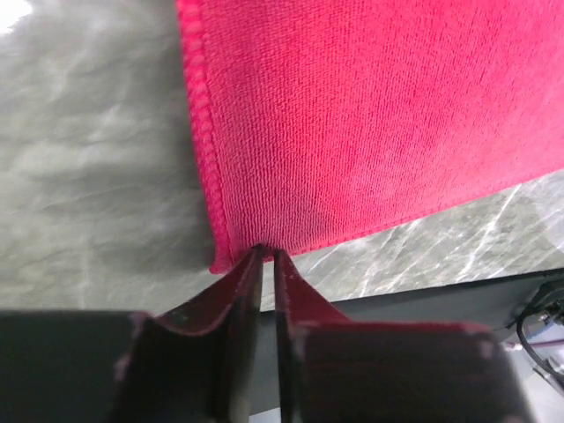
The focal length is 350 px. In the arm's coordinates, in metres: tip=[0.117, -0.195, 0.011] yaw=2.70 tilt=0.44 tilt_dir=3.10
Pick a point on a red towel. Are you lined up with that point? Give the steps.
Red towel: at (351, 119)
Going straight down, the gripper lands at: (266, 253)
Offset right in the image ≈ 0.033 m
Offset up in the image ≈ 0.057 m
Image right, in the arm's axes = (cos(yaw), sin(yaw)) = (cos(2.70), sin(2.70)) = (-0.904, 0.427)
Image up, in the arm's axes = (-sin(yaw), cos(yaw)) = (-0.427, -0.904)
Move = offset right × image right + offset up × image up = 0.033 × (-0.904, 0.427) + 0.057 × (-0.427, -0.904) = (-0.054, -0.037) m
New position = tip + move = (0.117, -0.195) + (-0.054, -0.037) = (0.063, -0.232) m
Distance to move = √((-0.054)² + (-0.037)²) = 0.065 m
Lined up (within 0.02 m)? 0.065 ≥ 0.02, so no
